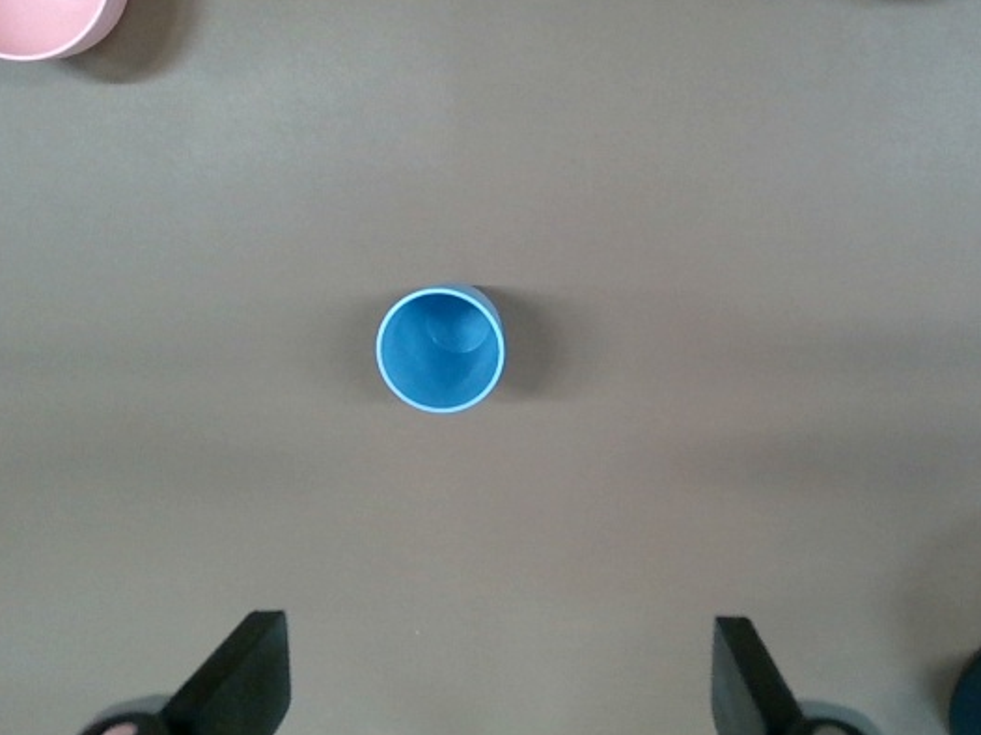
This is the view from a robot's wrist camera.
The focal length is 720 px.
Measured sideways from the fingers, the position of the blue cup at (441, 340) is 72 millimetres left.
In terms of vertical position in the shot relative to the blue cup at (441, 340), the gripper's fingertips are further down.
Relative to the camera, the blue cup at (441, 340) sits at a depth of 549 millimetres.
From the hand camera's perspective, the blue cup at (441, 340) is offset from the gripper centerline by 37 millimetres up.
